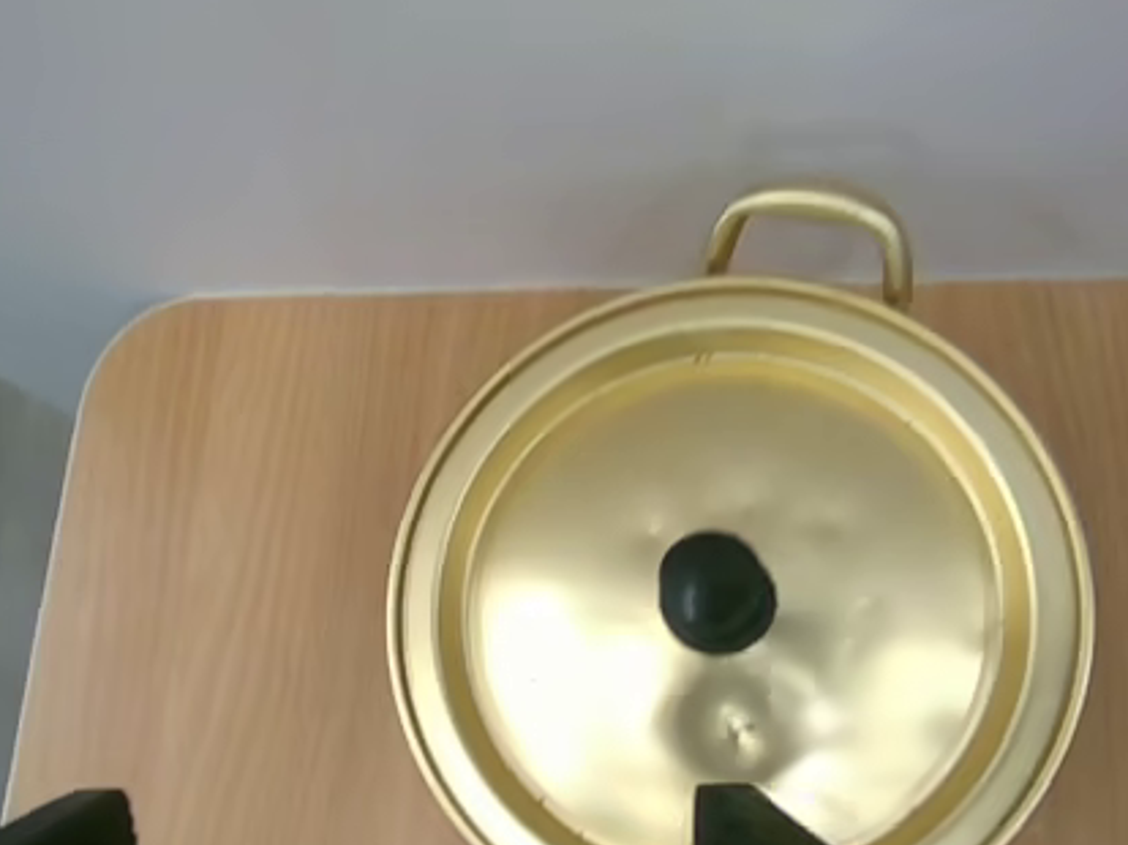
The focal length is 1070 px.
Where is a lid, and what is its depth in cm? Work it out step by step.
Position in the image: (731, 625)
Edges: (396, 669), (1079, 541)
Apparent size = √((1079 - 396)² + (669 - 541)²) = 695 px
Actual size ≈ 16.9 cm
Depth = focal length · actual size / apparent size = 1070 · 16.9 / 695 = 26.0 cm
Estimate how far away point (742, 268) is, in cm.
34.6
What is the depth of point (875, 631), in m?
0.251
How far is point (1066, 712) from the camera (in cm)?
23.5
